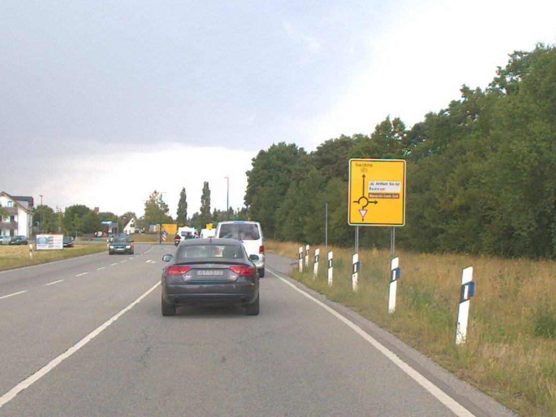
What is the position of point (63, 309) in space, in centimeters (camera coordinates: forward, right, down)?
(1799, -445, 199)

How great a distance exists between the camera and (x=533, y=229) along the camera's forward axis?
3478cm

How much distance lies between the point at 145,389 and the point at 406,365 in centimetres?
326

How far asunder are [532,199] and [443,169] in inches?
592

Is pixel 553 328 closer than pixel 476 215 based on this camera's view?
Yes

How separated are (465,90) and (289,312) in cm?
6465

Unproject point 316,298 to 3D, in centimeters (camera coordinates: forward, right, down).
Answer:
(2057, 92, 202)

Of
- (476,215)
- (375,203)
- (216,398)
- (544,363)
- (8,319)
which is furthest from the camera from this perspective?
(476,215)

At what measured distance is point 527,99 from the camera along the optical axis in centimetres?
3373

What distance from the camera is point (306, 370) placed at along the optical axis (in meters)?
9.77

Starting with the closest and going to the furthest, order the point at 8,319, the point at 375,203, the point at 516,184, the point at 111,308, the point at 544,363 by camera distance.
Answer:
the point at 544,363, the point at 8,319, the point at 111,308, the point at 516,184, the point at 375,203

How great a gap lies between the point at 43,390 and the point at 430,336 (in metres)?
6.00

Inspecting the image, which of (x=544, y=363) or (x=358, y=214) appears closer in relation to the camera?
(x=544, y=363)

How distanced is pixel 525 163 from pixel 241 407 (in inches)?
1113

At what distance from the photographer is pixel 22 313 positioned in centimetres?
1698

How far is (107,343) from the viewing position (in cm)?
1215

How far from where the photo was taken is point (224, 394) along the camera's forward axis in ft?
27.0

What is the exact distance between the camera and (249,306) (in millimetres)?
16151

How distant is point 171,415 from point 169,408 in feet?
0.96

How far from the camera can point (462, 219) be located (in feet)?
158

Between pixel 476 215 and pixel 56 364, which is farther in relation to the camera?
pixel 476 215

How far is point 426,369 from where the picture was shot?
32.6 feet

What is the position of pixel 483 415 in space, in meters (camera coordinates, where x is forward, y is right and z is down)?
(7.53, 1.78, 1.70)
